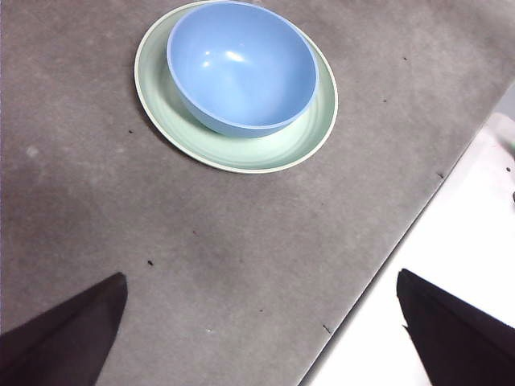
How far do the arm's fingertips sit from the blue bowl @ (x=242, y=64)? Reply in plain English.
The blue bowl @ (x=242, y=64) is 30.9 cm away.

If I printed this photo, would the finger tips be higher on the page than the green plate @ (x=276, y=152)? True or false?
False.

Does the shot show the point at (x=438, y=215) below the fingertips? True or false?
False.

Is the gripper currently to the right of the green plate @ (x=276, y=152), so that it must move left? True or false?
False

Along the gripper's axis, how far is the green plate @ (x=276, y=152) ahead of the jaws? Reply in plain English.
The green plate @ (x=276, y=152): 24.5 cm.

